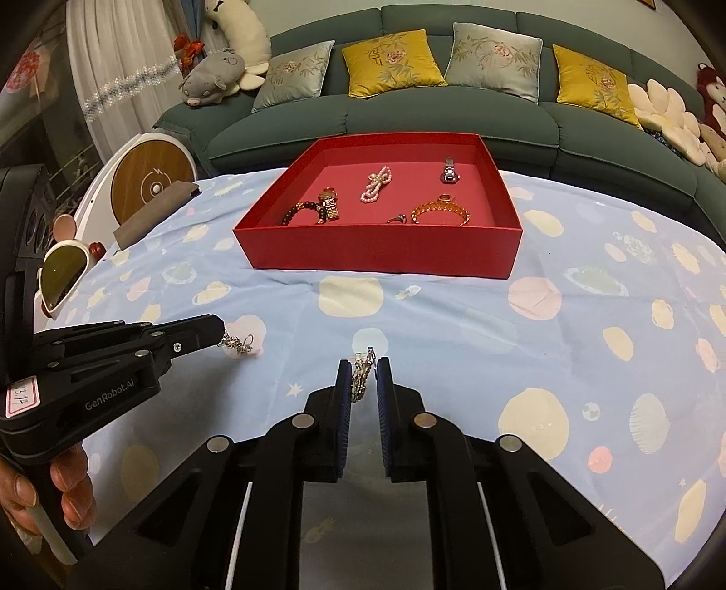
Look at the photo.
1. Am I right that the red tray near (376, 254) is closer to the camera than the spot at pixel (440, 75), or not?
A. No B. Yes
B.
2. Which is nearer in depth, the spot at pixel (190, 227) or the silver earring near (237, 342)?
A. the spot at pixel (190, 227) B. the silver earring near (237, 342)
B.
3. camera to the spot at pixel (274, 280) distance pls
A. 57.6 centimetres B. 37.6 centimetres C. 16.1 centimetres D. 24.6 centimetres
D.
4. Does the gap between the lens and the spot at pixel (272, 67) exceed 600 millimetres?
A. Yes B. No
A.
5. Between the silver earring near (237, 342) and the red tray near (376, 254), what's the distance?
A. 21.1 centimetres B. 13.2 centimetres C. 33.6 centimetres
B.
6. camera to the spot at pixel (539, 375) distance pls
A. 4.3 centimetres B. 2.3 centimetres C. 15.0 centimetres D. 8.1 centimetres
C.
